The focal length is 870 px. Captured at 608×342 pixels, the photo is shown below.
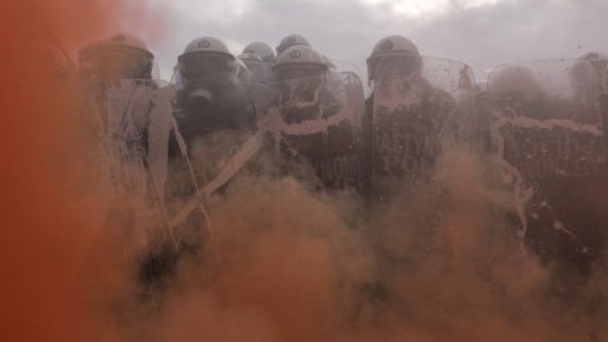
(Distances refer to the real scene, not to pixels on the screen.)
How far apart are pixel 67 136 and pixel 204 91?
136 inches

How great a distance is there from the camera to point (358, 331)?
1111 centimetres

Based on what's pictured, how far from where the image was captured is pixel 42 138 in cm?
864

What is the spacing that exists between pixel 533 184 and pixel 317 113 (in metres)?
3.35

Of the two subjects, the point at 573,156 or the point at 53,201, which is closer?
the point at 53,201

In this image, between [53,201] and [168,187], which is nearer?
[53,201]

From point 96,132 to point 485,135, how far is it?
18.2ft

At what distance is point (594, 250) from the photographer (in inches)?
485

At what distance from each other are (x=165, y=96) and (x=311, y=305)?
407 centimetres

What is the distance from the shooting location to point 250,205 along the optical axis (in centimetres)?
1237

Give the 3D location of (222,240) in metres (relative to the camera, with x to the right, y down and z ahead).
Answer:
(-1.13, 0.97, 12.05)

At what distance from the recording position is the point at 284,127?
12906 mm

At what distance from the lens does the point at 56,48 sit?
29.8 ft

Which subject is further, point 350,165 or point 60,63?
point 350,165

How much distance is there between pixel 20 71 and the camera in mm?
8260

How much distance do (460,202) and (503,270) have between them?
117cm

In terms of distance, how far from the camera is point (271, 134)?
12909 millimetres

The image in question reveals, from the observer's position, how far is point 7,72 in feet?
26.6

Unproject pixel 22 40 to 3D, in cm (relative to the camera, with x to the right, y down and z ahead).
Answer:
(-263, -122, 832)

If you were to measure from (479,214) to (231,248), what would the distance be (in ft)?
11.7

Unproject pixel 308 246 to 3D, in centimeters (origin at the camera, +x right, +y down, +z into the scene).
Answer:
(6, 101, 1155)
